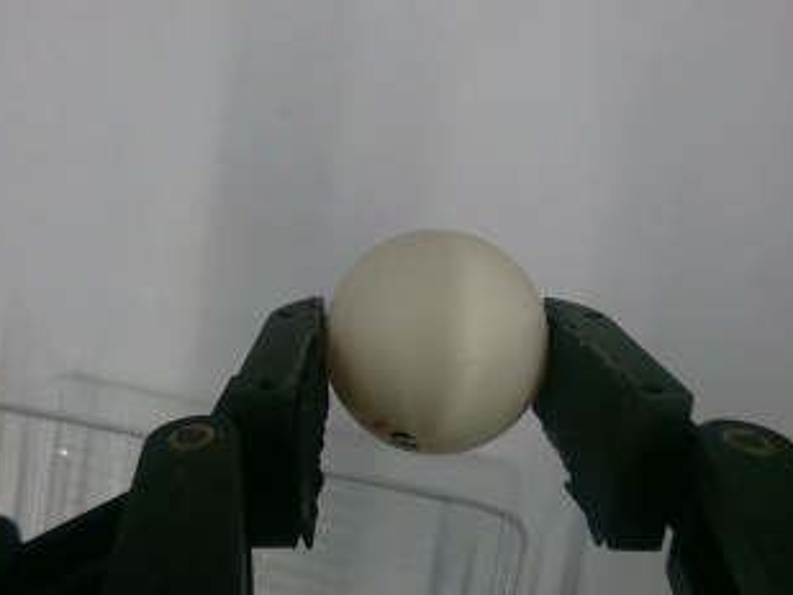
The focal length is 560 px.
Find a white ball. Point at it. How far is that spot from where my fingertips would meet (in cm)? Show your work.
Where the fingertips would meet: at (432, 345), depth ≈ 11.4 cm
White ball: at (437, 342), depth ≈ 7.6 cm
Ahead = object depth - fingertip depth = 7.6 - 11.4 = -3.8 cm
Right of the fingertips ≈ -0.2 cm
Down from the fingertips ≈ -0.3 cm
Straight-line distance = √(ahead² + right² + down²) = √((-3.8)² + (-0.2)² + (-0.3)²) = 3.8 cm
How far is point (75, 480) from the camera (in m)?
0.31
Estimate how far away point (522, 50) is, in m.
0.26
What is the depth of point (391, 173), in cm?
27.3
